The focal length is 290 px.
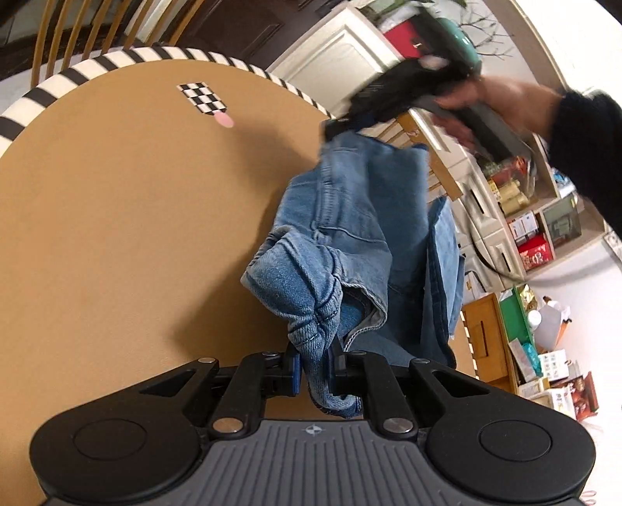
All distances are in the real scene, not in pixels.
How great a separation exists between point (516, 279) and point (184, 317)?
1972 millimetres

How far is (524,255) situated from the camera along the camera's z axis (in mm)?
1469

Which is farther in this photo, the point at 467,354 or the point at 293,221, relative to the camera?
the point at 467,354

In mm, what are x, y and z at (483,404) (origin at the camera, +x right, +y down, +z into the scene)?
(47, 38, 63)

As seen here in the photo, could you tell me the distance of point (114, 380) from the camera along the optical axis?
0.117m

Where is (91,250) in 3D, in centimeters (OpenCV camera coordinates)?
(-13.3, -1.0, 13.4)

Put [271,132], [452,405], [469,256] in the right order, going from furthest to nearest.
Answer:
[469,256] > [271,132] > [452,405]

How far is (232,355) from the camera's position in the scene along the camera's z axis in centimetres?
18.3

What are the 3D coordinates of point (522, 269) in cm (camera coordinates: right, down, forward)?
(134.8, 0.8, 151.4)

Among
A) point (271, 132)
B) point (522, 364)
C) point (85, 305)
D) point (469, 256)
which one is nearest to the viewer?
point (85, 305)

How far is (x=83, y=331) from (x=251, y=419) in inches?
4.69

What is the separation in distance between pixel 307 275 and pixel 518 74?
1847 mm

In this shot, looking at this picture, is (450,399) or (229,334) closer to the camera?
(450,399)

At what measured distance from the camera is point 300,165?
1.192 feet

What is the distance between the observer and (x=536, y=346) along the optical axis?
0.974m

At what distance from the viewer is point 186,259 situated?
0.618 ft

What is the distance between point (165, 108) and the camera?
220mm

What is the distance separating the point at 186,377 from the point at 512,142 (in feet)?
1.081

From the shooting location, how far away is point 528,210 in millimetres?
1320

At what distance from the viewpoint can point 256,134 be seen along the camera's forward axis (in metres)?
0.320

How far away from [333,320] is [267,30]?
2.023m

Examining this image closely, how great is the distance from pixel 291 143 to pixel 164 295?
0.949 feet

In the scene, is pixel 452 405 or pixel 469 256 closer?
pixel 452 405
